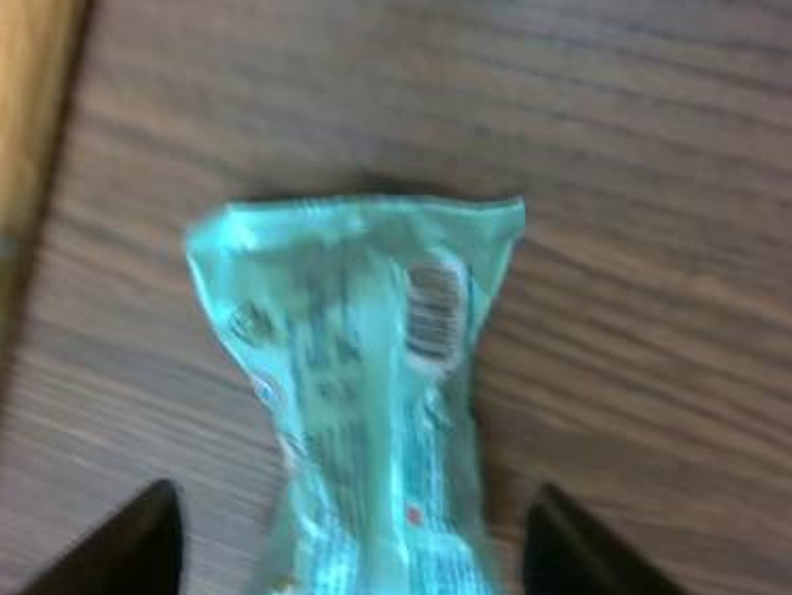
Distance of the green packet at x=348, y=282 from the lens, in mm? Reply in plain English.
Looking through the camera, the green packet at x=348, y=282 is about 162 mm away.

